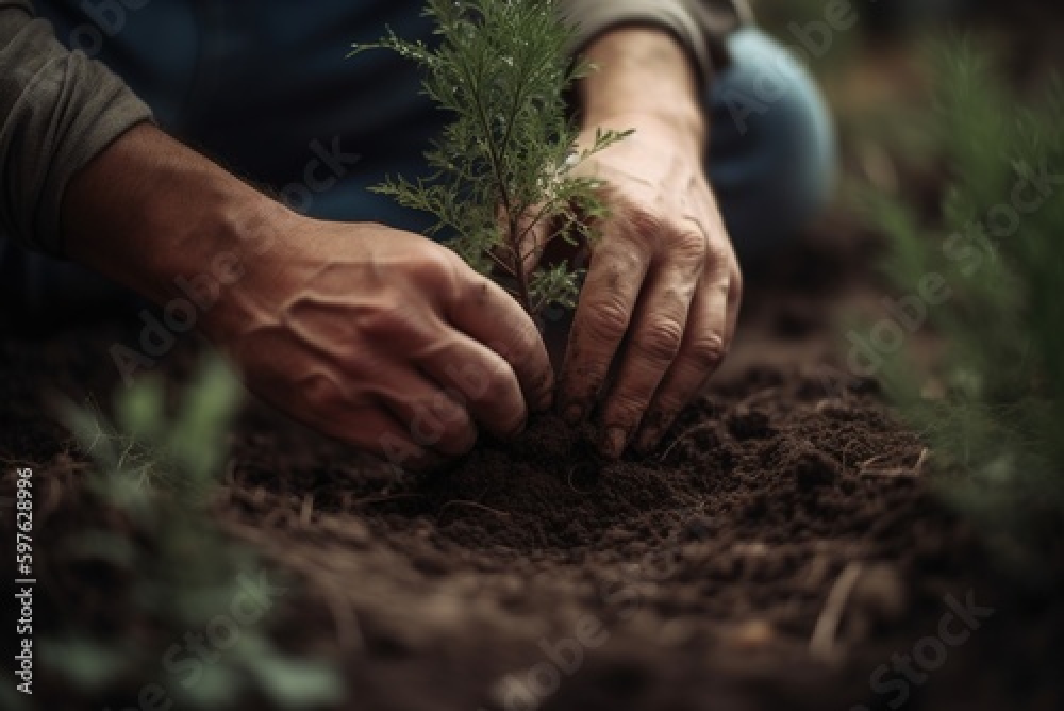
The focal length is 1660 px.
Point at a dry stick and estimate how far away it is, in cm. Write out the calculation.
Location: (833, 614)
Edge pixels: (818, 658), (854, 563)
Apparent span = sqrt((854 - 818)^2 + (658 - 563)^2) = 102 px
Physical span ≈ 3.8 cm
Depth = focal length * physical span / apparent span = 1660 * 3.8 / 102 = 61.8 cm
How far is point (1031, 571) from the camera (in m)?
0.610
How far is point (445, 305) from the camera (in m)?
0.713
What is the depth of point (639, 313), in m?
0.772
